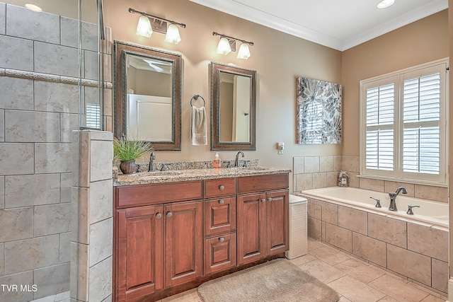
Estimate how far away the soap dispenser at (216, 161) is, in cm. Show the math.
Opposite edges: (216, 152), (216, 168)
Real size ≈ 17.9 cm
Apparent size = 168 − 152 = 16 px
Focal length ≈ 220 px
Depth = focal length × real size ÷ apparent size = 220 × 17.9 ÷ 16 = 246.1 cm
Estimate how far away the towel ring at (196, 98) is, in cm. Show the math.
Opposite edges: (189, 100), (205, 100)
Real size ≈ 16.4 cm
Apparent size = 205 − 189 = 16 px
Depth = focal length × real size ÷ apparent size = 220 × 16.4 ÷ 16 = 225.5 cm
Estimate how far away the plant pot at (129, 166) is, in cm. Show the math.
Opposite edges: (119, 166), (136, 166)
Real size ≈ 14.3 cm
Apparent size = 136 − 119 = 17 px
Depth = focal length × real size ÷ apparent size = 220 × 14.3 ÷ 17 = 185.1 cm
